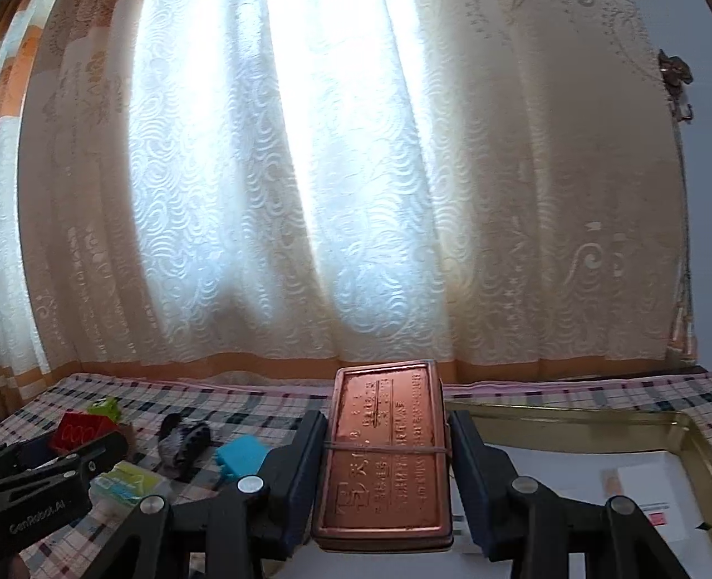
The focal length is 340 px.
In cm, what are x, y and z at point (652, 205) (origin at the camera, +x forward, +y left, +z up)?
(28.4, -34.5, 11.4)

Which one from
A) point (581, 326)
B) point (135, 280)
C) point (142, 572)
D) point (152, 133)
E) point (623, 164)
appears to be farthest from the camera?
point (135, 280)

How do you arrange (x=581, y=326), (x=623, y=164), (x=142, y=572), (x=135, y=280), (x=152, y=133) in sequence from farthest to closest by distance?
(x=135, y=280), (x=152, y=133), (x=581, y=326), (x=623, y=164), (x=142, y=572)

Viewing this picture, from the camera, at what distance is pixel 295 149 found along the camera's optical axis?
1.216ft

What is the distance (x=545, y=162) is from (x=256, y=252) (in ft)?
1.140

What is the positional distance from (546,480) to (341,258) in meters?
0.305

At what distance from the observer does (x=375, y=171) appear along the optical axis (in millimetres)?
349

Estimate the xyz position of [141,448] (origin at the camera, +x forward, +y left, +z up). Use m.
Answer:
(0.307, 0.253, -0.171)

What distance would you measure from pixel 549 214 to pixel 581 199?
0.143ft

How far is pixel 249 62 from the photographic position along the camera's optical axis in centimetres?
33.9

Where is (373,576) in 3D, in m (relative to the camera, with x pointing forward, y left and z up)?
(0.152, -0.007, -0.170)

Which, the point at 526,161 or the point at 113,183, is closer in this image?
the point at 526,161

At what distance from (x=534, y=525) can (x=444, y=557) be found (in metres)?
0.156

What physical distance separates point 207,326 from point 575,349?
508 mm

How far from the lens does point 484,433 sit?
0.848 ft

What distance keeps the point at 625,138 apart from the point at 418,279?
304 millimetres

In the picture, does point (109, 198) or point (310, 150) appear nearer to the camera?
point (310, 150)

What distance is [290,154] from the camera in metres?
0.371

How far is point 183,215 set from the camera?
437 mm

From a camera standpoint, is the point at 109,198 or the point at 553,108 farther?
the point at 109,198

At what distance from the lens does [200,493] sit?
24.1 centimetres

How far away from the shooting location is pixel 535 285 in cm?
34.8

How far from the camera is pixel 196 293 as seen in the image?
463mm
